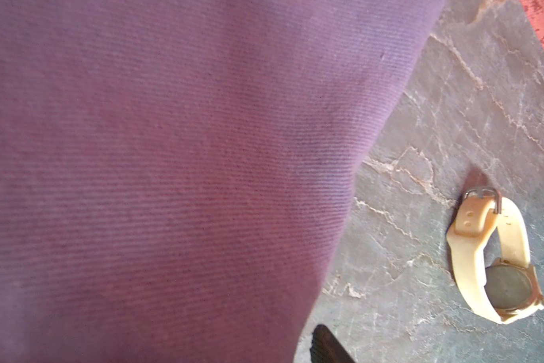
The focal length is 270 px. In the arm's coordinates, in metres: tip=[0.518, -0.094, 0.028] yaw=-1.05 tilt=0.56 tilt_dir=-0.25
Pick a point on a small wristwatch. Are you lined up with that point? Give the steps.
Small wristwatch: pixel (500, 290)
Spot straight below the gripper: (219, 321)
Offset right in the image: about 0.175 m
Offset up in the image: about -0.013 m (measured parallel to the ground, though from here the point appears above the landing spot)
Image right, in the arm's axes = (cos(yaw), sin(yaw)) = (cos(-1.05), sin(-1.05)) = (0.498, -0.867)
Image up, in the arm's axes = (-sin(yaw), cos(yaw)) = (0.867, 0.498)
Move = offset right * image right + offset up * image up = 0.175 * (0.498, -0.867) + (-0.013) * (0.867, 0.498) = (0.076, -0.158) m
Target = tip + move = (0.518, -0.094) + (0.076, -0.158) = (0.594, -0.252) m
Distance to move = sqrt(0.076^2 + (-0.158)^2) = 0.175 m
Lined up (within 0.02 m)? 0.175 >= 0.02, so no
